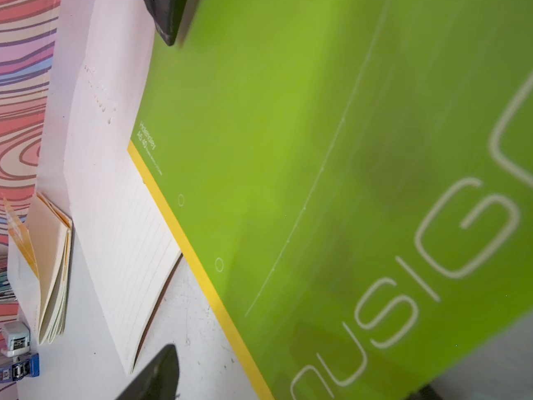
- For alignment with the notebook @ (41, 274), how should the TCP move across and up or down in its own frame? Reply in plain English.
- The alignment correction needed for the notebook @ (41, 274) in the gripper's own frame is 293 mm left and 141 mm down.
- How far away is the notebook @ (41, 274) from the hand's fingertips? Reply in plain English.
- The separation between the fingertips and the notebook @ (41, 274) measures 386 mm.
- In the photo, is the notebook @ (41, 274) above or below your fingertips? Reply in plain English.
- The notebook @ (41, 274) appears above the fingertips in the photo.
